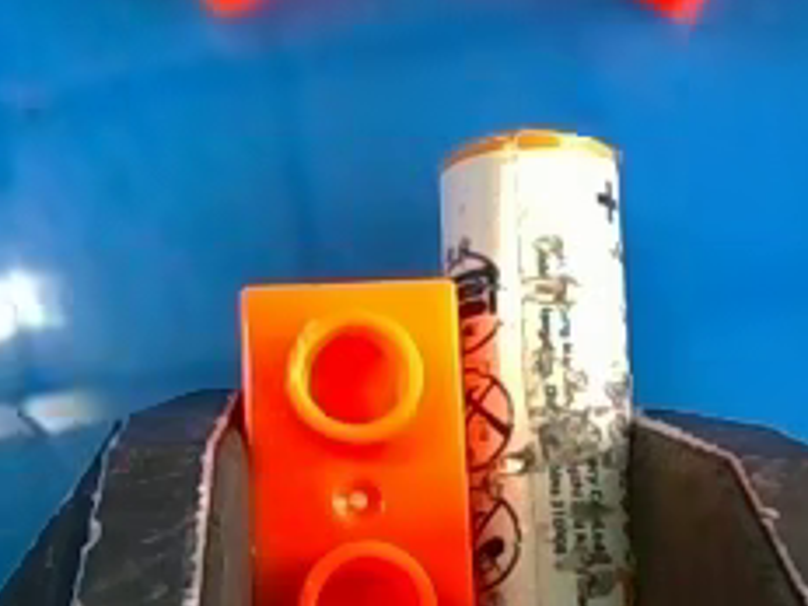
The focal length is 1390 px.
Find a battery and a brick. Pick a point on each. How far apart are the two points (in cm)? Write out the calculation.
Battery: at (540, 453), depth ≈ 10.7 cm
Brick: at (362, 502), depth ≈ 10.3 cm
Offset across the image ≈ 1.4 cm
Depth offset = 10.7 - 10.3 = 0.4 cm
Total distance = √(offset across the image² + depth offset²) = √(1.4² + 0.4²) = 1.5 cm
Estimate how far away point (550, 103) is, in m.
0.114
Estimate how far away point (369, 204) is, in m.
0.114
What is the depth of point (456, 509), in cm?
10.3
